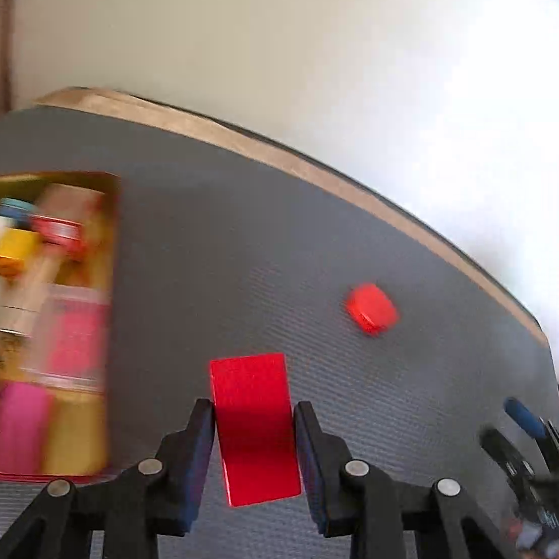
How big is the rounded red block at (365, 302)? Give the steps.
Real size ~ 5.2 cm
Opposite edges: (355, 287), (386, 331)
Apparent size = sqrt((386 - 355)**2 + (331 - 287)**2) = 54 px
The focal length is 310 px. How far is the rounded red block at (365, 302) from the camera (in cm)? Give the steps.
Depth = focal length * real size / apparent size = 310 * 5.2 / 54 = 29.9 cm
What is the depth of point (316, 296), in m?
0.30
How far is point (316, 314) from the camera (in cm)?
28.5
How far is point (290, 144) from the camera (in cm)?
46.3
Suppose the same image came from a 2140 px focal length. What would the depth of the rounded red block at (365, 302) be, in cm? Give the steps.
Depth = focal length * real size / apparent size = 2140 * 5.2 / 54 = 206.1 cm
